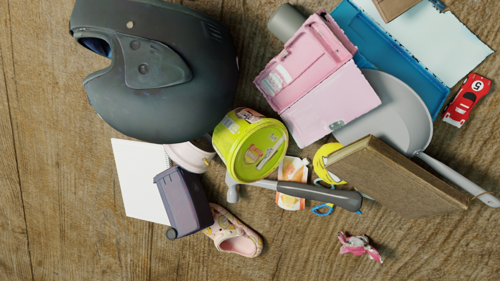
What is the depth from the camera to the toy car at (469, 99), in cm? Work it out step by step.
Edges: (482, 76), (450, 124)
Real span parallel to the image plane ≈ 9.9 cm
Span in pixels = √((482 - 450)² + (124 - 76)²) = 58 px
Focal length ≈ 360 px
Distance from the camera = focal length · real span / span in pixels = 360 · 9.9 / 58 = 61.4 cm
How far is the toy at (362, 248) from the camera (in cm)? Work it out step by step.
Edges: (339, 250), (382, 259)
Real span parallel to the image plane ≈ 9.6 cm
Span in pixels = √((382 - 339)² + (259 - 250)²) = 44 px
Distance from the camera = focal length · real span / span in pixels = 360 · 9.6 / 44 = 78.5 cm
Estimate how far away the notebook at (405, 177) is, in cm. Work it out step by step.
Edges: (342, 147), (447, 212)
Real span parallel to the image plane ≈ 22.0 cm
Span in pixels = √((447 - 342)² + (212 - 147)²) = 123 px
Distance from the camera = focal length · real span / span in pixels = 360 · 22.0 / 123 = 64.4 cm
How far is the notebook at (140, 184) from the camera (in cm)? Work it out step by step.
Edges: (141, 142), (141, 219)
Real span parallel to the image plane ≈ 21.0 cm
Span in pixels = 219 - 142 = 77 px
Distance from the camera = focal length · real span / span in pixels = 360 · 21.0 / 77 = 98.2 cm
